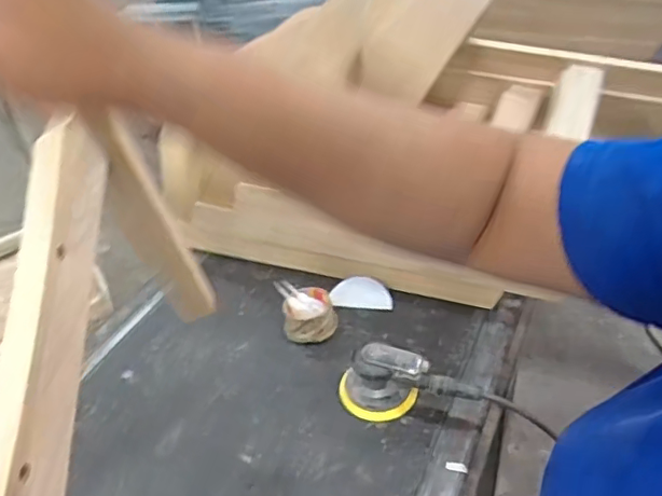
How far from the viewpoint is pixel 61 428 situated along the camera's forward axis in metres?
0.42

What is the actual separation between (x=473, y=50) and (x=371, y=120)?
94.8cm

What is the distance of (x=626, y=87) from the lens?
1.09 metres

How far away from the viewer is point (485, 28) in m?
1.55

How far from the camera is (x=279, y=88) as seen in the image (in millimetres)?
305

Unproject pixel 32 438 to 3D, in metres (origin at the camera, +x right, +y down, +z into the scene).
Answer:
(-0.189, 0.121, 0.382)

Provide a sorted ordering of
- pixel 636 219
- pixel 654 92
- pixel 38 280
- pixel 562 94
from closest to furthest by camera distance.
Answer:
pixel 636 219 → pixel 38 280 → pixel 654 92 → pixel 562 94

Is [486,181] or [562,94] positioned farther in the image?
[562,94]

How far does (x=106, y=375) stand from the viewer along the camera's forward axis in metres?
1.03

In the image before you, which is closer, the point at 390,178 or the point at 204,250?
the point at 390,178

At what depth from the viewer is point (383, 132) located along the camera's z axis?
344 mm

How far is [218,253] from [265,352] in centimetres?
31.0

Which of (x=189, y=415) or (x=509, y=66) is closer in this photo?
(x=189, y=415)

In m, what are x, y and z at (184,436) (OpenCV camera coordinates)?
(-0.225, 0.289, 0.926)

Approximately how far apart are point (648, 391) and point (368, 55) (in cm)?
90.5

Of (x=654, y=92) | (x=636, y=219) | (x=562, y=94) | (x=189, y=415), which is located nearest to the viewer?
(x=636, y=219)

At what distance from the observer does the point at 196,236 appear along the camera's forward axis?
125.8 centimetres

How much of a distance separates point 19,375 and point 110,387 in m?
0.66

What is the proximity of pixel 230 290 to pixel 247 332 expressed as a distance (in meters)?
0.11

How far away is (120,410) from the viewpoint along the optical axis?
97.1cm

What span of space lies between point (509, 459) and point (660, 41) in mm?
1151

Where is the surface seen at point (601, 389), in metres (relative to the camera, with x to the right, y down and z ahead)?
(0.774, 0.406, 1.726)

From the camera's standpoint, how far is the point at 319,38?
1062 millimetres
